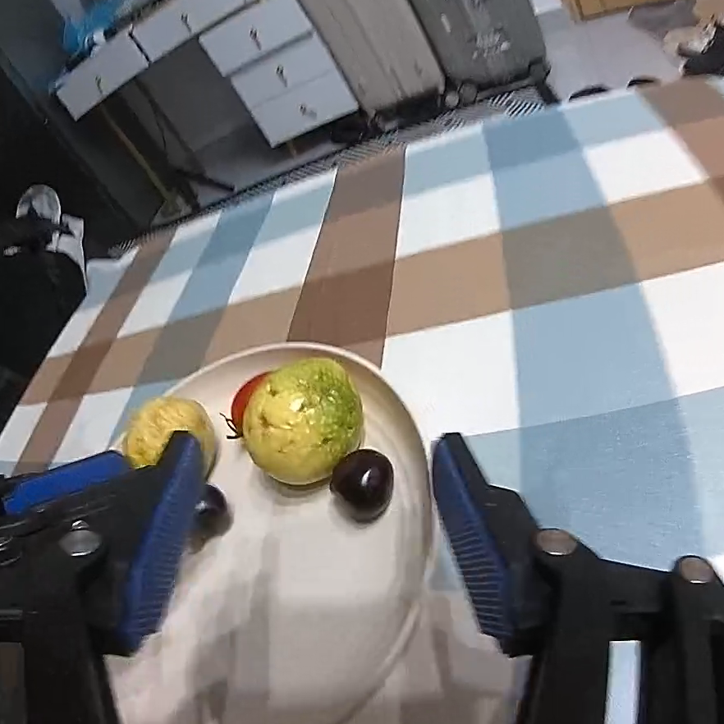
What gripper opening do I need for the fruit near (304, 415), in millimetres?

Looks like 51 millimetres.

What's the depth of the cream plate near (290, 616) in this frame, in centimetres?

Around 18.1 centimetres.

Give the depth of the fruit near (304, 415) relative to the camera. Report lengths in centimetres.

Somewhere near 19.8 centimetres.

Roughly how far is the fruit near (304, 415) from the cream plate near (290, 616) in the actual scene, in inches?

approx 3.3 inches

